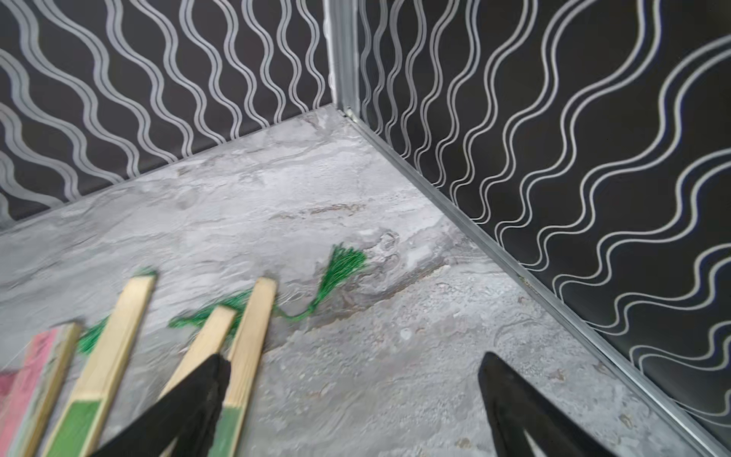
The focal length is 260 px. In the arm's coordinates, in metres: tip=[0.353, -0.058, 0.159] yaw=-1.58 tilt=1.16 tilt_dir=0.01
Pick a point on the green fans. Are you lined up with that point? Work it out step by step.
Green fans: pixel (244, 347)
Spot straight below the gripper: (364, 416)
Gap right in the image ≈ -0.107 m
Gap up in the image ≈ 0.047 m
Image right, in the arm's axes = (cos(yaw), sin(yaw)) = (cos(-1.58), sin(-1.58)) = (-0.009, -1.000)
Image up, in the arm's axes = (-sin(yaw), cos(yaw)) = (1.000, -0.009)
Move = gap right * image right + gap up * image up = -0.107 * (-0.009, -1.000) + 0.047 * (1.000, -0.009) = (0.048, 0.107) m
New position = tip + move = (0.353, -0.058) + (0.048, 0.107) = (0.401, 0.049) m
Distance to move = sqrt(0.048^2 + 0.107^2) = 0.117 m
Lined up (within 0.02 m)? 0.117 >= 0.02, so no
